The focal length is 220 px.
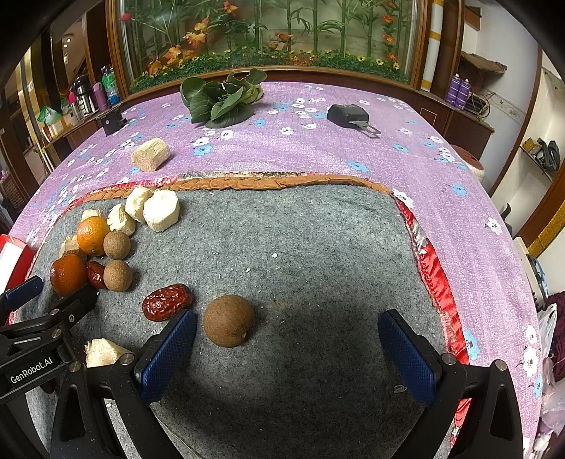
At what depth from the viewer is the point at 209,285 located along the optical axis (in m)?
0.124

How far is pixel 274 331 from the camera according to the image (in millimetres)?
109

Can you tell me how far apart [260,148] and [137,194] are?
0.141 m

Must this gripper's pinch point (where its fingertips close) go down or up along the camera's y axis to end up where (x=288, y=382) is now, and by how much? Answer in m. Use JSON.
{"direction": "down", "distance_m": 0.028}

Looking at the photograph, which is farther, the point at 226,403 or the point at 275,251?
the point at 275,251

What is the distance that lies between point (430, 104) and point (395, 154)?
1.192 metres

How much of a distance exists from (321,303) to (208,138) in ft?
0.816

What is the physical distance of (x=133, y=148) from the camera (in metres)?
0.256

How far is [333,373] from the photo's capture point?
0.312ft

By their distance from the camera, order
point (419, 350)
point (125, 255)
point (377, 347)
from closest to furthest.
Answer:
1. point (419, 350)
2. point (377, 347)
3. point (125, 255)

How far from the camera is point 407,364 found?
73mm

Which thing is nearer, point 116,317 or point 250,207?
point 116,317

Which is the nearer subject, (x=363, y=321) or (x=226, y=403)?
(x=226, y=403)

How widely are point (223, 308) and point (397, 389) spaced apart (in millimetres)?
99

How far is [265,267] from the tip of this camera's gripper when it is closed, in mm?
30

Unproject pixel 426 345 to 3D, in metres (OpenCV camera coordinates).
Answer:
(0.060, 0.040, 0.071)

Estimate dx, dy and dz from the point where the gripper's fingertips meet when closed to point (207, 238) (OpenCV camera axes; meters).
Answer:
(-0.054, -0.045, 0.015)

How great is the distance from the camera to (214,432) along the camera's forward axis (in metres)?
0.075

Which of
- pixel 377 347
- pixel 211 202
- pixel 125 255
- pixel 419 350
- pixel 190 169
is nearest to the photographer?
pixel 419 350

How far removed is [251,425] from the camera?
0.260ft

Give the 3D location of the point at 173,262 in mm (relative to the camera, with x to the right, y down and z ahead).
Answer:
(-75, 8, 133)

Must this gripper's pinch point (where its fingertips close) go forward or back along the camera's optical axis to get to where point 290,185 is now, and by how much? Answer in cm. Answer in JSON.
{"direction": "forward", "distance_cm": 3.2}

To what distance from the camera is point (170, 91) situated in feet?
2.967

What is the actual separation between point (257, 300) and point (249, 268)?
2.1cm

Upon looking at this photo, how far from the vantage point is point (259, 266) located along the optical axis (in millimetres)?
132

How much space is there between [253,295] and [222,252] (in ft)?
0.122

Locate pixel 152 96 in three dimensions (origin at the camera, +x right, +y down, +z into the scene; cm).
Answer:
(-81.4, -96.1, 90.2)
